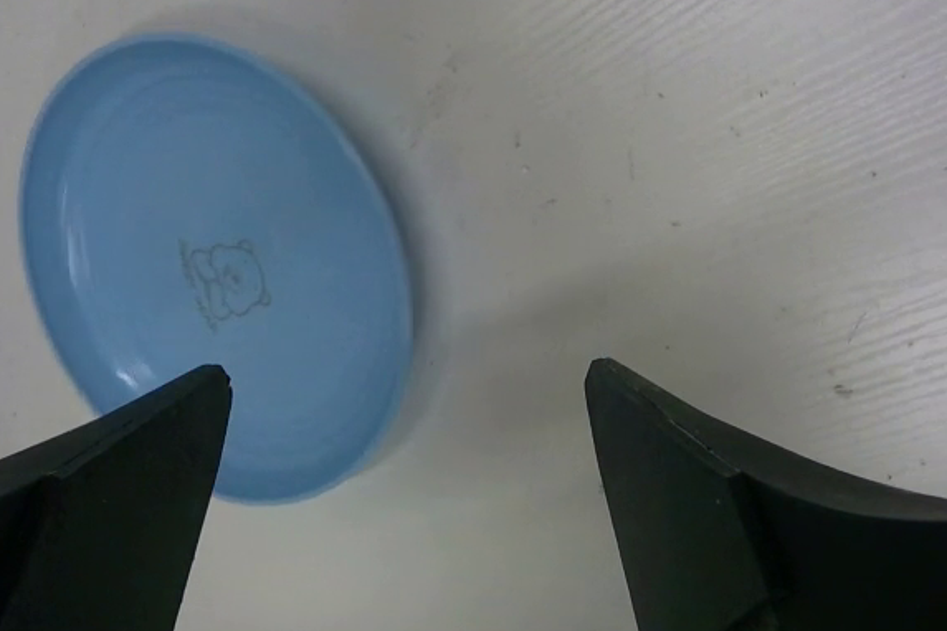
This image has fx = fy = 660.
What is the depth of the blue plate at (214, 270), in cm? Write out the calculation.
Physical size ≈ 19.7 cm
Edge pixels: (107, 49), (327, 488)
Size in pixels = √((327 - 107)² + (488 - 49)²) = 491 px
Depth = focal length × physical size / size in pixels = 660 × 19.7 / 491 = 26.5 cm
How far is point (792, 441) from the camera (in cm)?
21.3
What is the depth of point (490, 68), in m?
0.22
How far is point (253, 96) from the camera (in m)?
0.25
